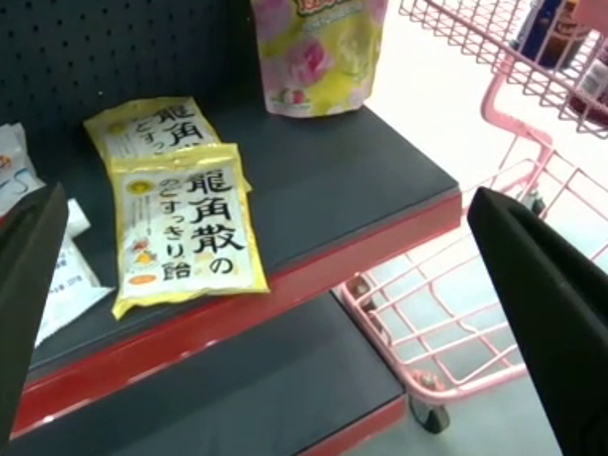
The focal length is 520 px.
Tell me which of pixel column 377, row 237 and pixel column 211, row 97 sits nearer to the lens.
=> pixel column 377, row 237
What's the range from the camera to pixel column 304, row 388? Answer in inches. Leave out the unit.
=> 31.8
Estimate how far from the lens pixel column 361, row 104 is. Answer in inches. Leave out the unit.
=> 25.0
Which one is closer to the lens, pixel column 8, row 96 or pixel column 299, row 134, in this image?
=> pixel column 8, row 96
